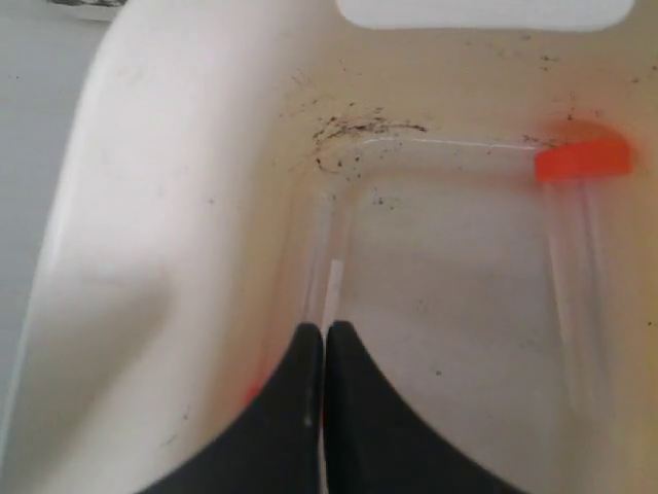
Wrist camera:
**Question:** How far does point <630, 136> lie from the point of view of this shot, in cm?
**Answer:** ~19.7 cm

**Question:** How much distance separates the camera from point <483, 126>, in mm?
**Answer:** ~221 mm

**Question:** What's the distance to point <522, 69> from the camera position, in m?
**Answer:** ~0.173 m

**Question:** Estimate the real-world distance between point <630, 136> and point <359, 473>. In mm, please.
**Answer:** ~187 mm

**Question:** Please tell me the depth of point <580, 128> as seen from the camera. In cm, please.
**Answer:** ~20.8 cm

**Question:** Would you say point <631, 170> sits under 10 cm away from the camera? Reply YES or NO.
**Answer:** NO

